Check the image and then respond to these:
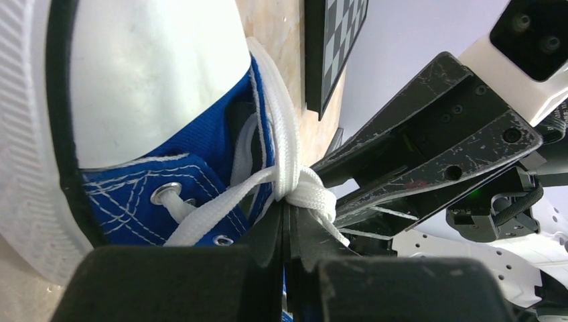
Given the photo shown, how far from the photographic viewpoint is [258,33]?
19.6 centimetres

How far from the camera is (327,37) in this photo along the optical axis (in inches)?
11.49

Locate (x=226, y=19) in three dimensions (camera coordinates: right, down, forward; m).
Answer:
(-0.018, -0.040, 0.082)

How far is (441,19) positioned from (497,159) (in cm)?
51.3

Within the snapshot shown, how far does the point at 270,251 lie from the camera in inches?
2.96

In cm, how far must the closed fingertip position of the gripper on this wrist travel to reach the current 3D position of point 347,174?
5.8

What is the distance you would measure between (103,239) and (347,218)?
0.372 ft

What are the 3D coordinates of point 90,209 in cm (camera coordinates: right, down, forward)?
(-4.7, 1.1, 6.8)

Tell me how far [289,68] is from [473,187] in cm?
17.9

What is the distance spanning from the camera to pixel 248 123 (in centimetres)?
11.7

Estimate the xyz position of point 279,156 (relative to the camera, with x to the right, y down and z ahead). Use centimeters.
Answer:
(-0.3, -0.2, 10.7)

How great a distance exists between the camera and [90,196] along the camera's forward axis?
2.62 inches

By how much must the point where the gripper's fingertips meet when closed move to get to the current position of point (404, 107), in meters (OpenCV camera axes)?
(0.067, -0.050, 0.018)

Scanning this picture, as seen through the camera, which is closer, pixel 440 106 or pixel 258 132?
pixel 258 132

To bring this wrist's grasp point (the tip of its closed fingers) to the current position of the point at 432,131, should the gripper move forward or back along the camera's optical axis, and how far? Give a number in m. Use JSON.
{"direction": "forward", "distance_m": 0.029}

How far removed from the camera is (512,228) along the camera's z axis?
278 mm

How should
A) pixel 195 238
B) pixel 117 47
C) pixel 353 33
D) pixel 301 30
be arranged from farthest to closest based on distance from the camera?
pixel 353 33
pixel 301 30
pixel 195 238
pixel 117 47

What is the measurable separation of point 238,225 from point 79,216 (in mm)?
64

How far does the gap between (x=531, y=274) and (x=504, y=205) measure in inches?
8.50

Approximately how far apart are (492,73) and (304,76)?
19.1 cm

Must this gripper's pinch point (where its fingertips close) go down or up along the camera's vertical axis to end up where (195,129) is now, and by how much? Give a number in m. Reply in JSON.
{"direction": "up", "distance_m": 0.029}

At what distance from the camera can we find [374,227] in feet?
0.609

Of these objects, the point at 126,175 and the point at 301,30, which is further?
the point at 301,30

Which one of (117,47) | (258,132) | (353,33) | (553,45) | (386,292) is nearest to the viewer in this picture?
(386,292)

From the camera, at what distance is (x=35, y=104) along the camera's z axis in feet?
0.170

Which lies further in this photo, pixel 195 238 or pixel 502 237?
pixel 502 237

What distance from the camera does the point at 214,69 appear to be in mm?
82
